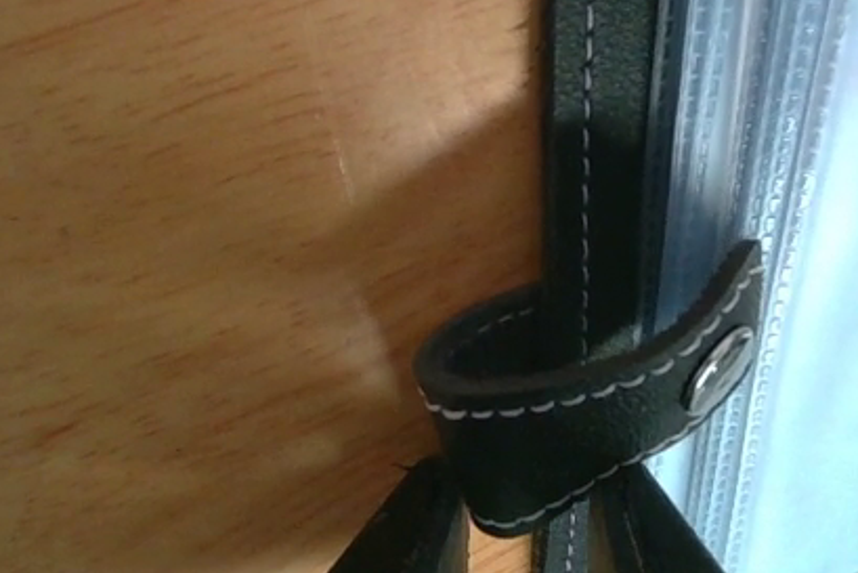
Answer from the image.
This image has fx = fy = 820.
Question: Compute the lateral displacement of the card holder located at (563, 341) from the center of the fingertips.
Answer: Right: 0.4 cm

Question: What's the range from the camera to the card holder?
Answer: 8.6 cm

Question: Using the camera on the wrist, should the hand be nudged up or down to point right at the card holder?
Answer: Up

